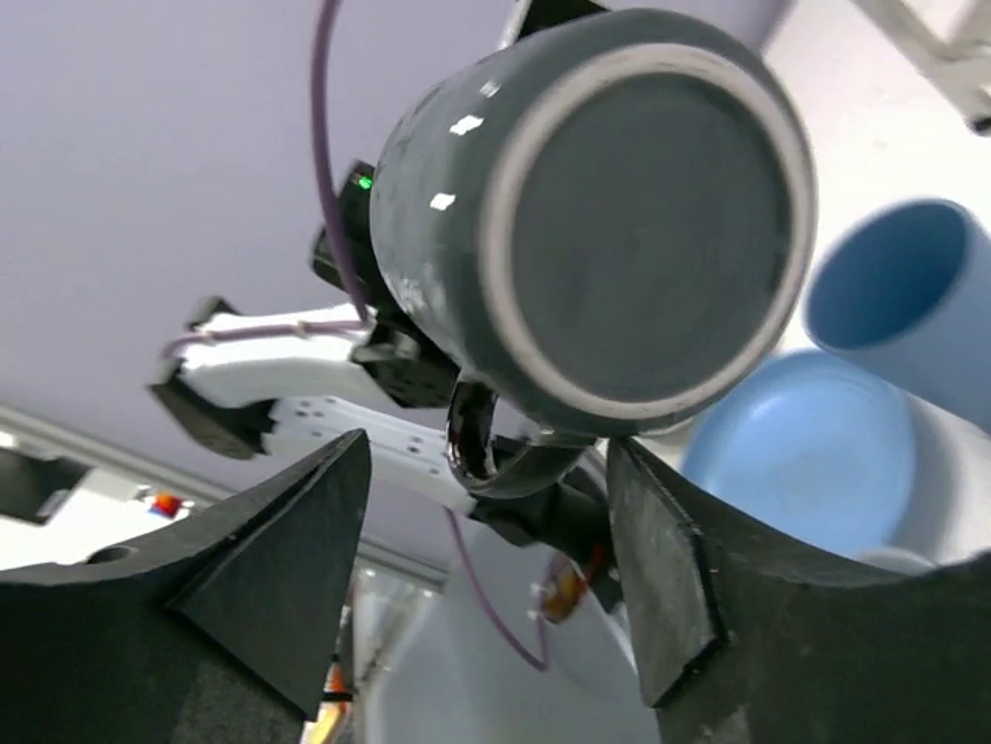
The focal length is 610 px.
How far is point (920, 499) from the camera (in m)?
0.359
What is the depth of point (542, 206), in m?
0.106
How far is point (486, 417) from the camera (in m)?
0.192
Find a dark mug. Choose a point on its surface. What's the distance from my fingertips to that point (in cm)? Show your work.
Where the fingertips would meet: pixel (486, 444), depth ≈ 14.9 cm
Dark mug: pixel (593, 202), depth ≈ 10.8 cm
Forward = object depth − fingertip depth = 10.8 − 14.9 = -4.1 cm
Right of the fingertips ≈ 2.1 cm
Down from the fingertips ≈ -4.8 cm
Total distance = √(forward² + right² + down²) = √((-4.1)² + 2.1² + (-4.8)²) = 6.7 cm
